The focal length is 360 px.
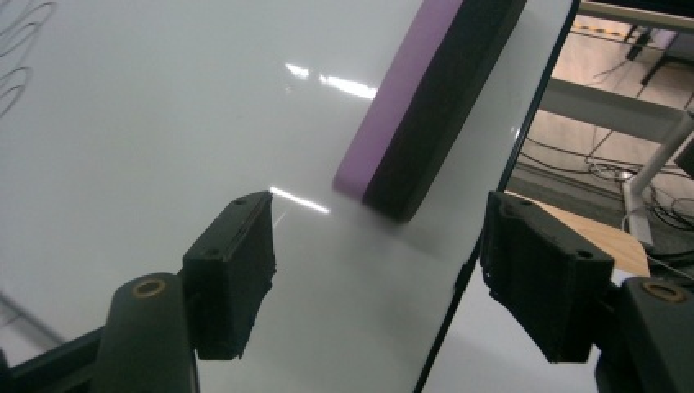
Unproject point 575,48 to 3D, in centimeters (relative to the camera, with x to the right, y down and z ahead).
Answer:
(130.7, -84.8, 200.3)

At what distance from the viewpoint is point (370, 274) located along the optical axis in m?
0.17

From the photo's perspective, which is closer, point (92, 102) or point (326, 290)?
point (326, 290)

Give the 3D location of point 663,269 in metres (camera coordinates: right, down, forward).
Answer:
(1.163, 0.263, 1.289)

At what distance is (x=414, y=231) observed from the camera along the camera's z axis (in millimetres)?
164

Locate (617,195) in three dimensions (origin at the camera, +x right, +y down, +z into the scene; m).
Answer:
(1.253, -0.008, 1.620)

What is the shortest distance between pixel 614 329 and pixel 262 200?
0.08 meters

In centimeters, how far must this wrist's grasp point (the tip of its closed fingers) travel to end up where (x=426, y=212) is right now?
5.8

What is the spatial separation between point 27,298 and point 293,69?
0.24 metres

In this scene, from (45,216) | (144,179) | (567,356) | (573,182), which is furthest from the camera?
(573,182)

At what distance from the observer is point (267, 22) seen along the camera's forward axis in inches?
7.49

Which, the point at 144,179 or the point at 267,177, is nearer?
the point at 267,177

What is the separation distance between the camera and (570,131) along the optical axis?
196.1 cm

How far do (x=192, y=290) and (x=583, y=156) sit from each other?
216.3 centimetres

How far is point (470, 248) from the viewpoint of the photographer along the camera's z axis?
0.16 metres

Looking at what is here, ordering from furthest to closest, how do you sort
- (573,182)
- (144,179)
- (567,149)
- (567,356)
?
(567,149)
(573,182)
(144,179)
(567,356)

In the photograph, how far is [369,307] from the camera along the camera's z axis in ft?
0.56

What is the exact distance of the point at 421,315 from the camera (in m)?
0.16

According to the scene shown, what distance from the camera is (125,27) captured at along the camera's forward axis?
223 millimetres

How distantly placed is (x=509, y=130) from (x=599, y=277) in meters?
0.10

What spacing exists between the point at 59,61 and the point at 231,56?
14.0 centimetres

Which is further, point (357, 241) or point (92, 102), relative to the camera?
point (92, 102)

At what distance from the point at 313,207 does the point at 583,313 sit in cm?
12.8

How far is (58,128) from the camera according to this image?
24.1 centimetres

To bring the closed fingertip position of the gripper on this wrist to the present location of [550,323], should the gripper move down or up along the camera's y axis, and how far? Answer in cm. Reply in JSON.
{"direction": "down", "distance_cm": 1.9}

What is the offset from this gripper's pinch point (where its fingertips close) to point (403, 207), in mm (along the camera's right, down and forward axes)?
(17, -4, 45)

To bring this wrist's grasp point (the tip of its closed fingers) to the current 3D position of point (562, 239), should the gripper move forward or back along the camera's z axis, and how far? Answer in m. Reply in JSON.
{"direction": "back", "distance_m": 0.036}
